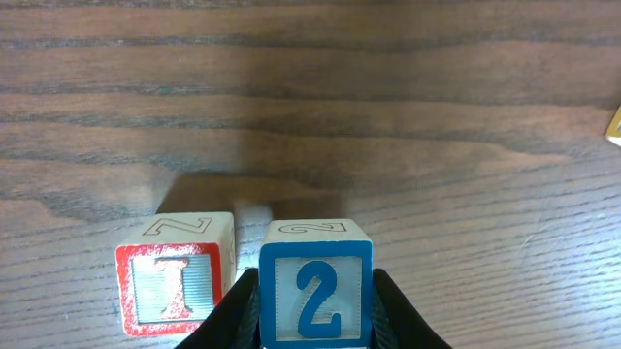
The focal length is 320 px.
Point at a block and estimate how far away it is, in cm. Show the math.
Position in the image: (315, 255)
Edges: (260, 284), (371, 283)
Span in pixels = sqrt((371 - 260)^2 + (284 - 283)^2) = 111 px
Actual span ≈ 2.8 cm
Depth = focal length * actual span / span in pixels = 320 * 2.8 / 111 = 8.1 cm
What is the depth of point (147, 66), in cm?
10.9
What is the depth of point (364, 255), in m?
0.080
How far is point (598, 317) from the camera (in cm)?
15.2
